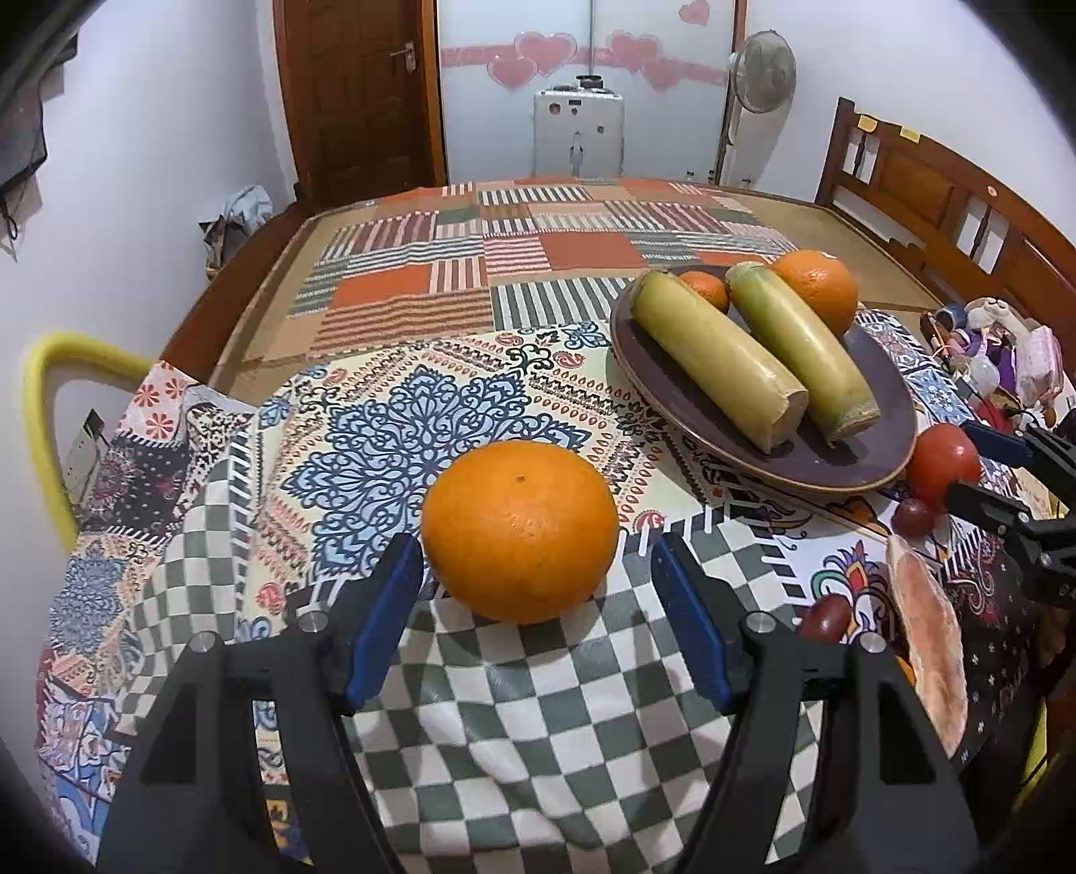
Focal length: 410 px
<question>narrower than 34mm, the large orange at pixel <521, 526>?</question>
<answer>No</answer>
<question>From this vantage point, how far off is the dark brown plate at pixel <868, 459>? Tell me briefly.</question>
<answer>Looks like 156mm.</answer>
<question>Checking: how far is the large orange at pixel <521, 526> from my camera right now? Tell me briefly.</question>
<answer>Estimated at 110mm.</answer>
